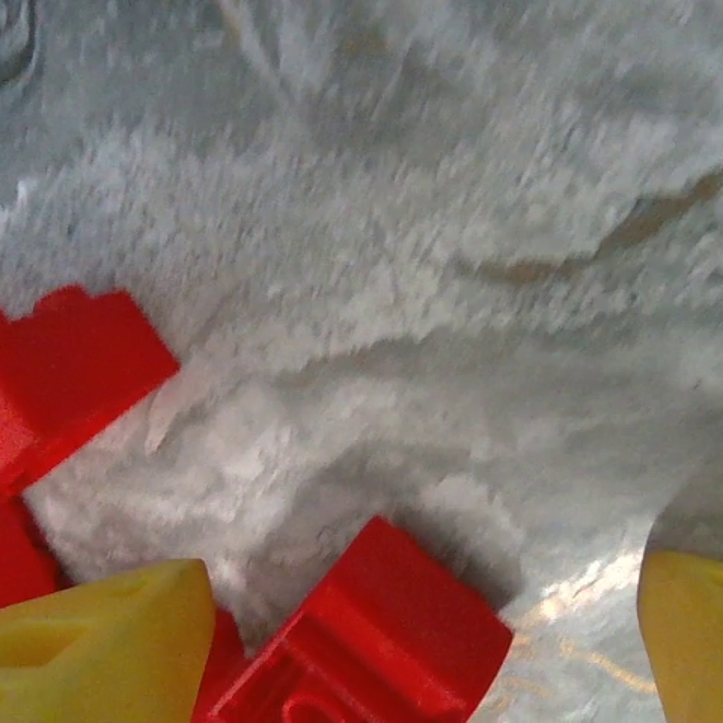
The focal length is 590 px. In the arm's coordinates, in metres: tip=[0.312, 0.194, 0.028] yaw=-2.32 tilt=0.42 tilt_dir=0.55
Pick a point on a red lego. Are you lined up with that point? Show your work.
Red lego: at (390, 643)
Where the gripper would land: (441, 561)
Error right in the image ≈ -0.005 m
Error up in the image ≈ -0.008 m
Image right, in the arm's axes = (cos(yaw), sin(yaw)) = (cos(-2.32), sin(-2.32)) = (-0.681, -0.732)
Image up, in the arm's axes = (-sin(yaw), cos(yaw)) = (0.732, -0.681)
Move = error right × image right + error up × image up = -0.005 × (-0.681, -0.732) + (-0.008) × (0.732, -0.681) = (-0.002, 0.009) m
Target = tip + move = (0.312, 0.194) + (-0.002, 0.009) = (0.310, 0.203) m
Distance to move = √((-0.002)² + 0.009²) = 0.009 m
Lined up (within 0.02 m)? 0.009 < 0.02, so yes
